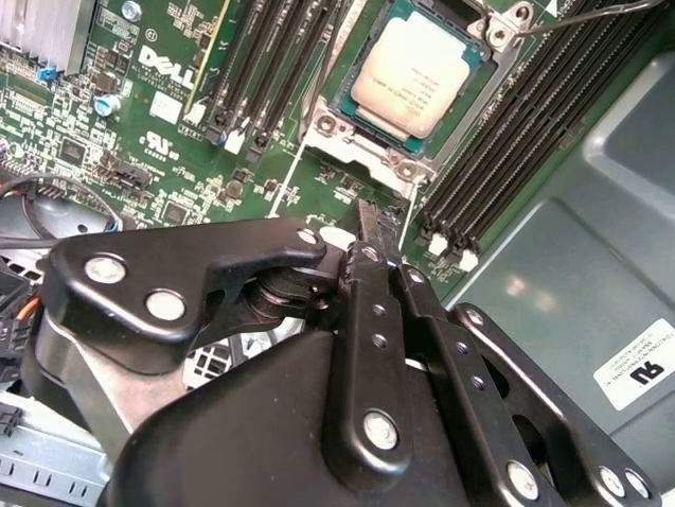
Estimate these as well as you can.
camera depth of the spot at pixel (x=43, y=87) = 19.8 cm
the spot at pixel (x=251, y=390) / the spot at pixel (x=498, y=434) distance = 4.3 cm
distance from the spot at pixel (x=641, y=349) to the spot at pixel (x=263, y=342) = 22.1 cm
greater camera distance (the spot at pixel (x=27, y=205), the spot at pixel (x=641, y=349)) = The spot at pixel (x=27, y=205)
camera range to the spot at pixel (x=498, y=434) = 7.2 cm
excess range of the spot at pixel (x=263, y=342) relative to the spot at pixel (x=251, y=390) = 22.8 cm
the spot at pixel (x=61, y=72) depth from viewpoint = 19.4 cm
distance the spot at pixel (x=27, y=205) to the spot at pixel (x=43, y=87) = 6.7 cm
